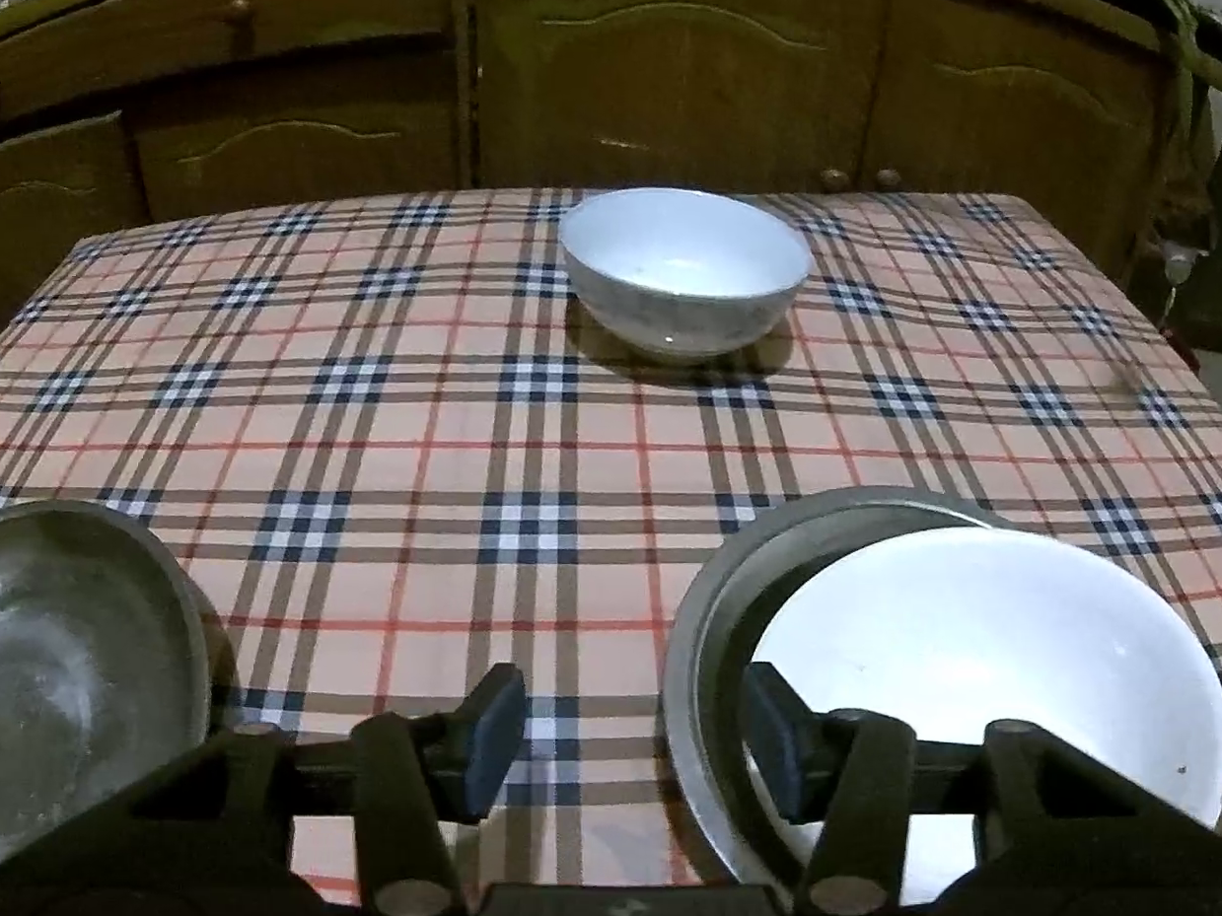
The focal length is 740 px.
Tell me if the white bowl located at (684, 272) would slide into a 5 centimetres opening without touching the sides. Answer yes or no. no
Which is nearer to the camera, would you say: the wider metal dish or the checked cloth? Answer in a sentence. Between the wider metal dish and the checked cloth, the lens is nearest to the wider metal dish.
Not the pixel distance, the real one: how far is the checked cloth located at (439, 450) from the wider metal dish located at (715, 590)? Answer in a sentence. Between the checked cloth and the wider metal dish, the distance is 13.7 centimetres.
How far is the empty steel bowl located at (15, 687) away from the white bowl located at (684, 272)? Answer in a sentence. The segment joining the empty steel bowl located at (15, 687) and the white bowl located at (684, 272) has a length of 36.5 centimetres.
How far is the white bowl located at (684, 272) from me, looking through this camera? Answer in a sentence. The white bowl located at (684, 272) is at a depth of 37.1 centimetres.
